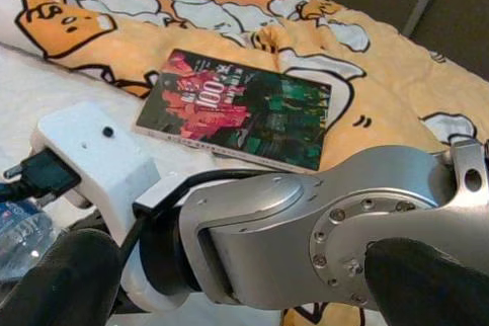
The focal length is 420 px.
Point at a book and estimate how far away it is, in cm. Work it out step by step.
Position in the image: (257, 115)
Edges: (151, 90), (324, 131)
Size in pixels = sqrt((324 - 151)^2 + (131 - 90)^2) = 178 px
Real size: about 20.3 cm
Depth = focal length * real size / size in pixels = 420 * 20.3 / 178 = 47.9 cm
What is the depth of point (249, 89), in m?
0.493
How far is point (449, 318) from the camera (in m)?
0.074
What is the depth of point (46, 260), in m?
0.082
